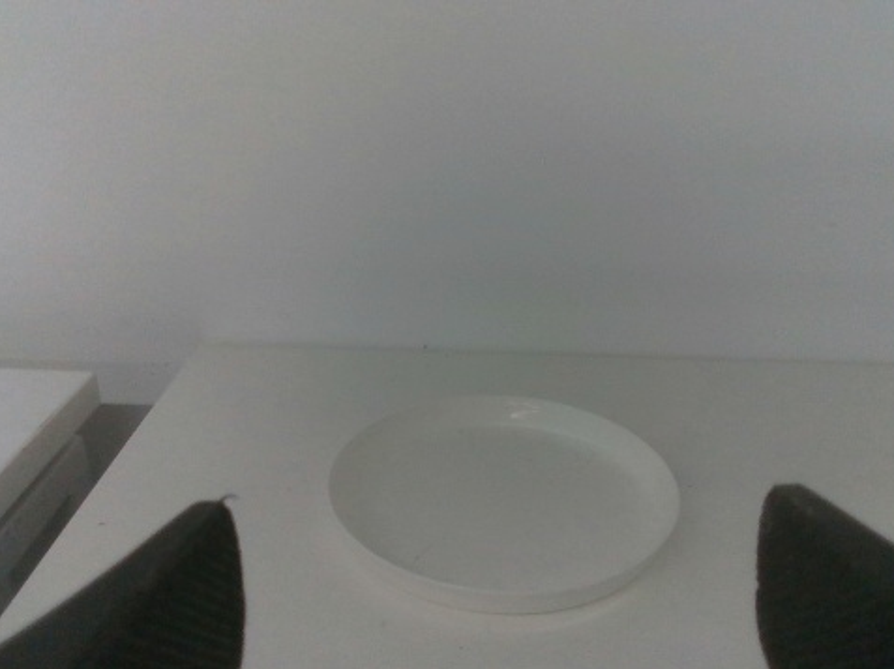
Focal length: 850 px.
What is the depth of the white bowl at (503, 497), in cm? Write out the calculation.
Physical size ≈ 18.7 cm
Opposite edges: (330, 472), (669, 533)
Apparent size = √((669 − 330)² + (533 − 472)²) = 344 px
Distance from the camera = focal length × physical size ÷ apparent size = 850 × 18.7 ÷ 344 = 46.2 cm
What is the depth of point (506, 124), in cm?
58.7
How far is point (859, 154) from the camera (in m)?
0.596
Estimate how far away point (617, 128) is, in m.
0.589
